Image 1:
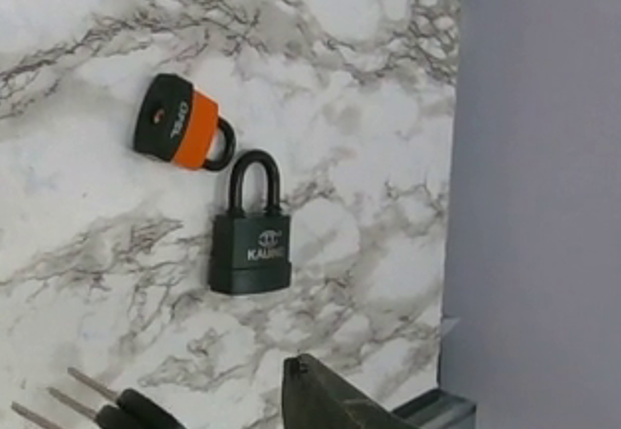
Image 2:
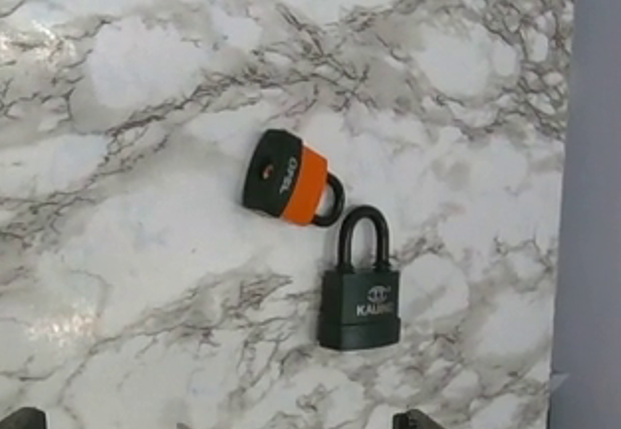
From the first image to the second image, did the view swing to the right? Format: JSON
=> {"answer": "no"}
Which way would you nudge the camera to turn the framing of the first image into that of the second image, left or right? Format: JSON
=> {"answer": "left"}
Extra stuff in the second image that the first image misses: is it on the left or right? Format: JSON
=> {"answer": "left"}
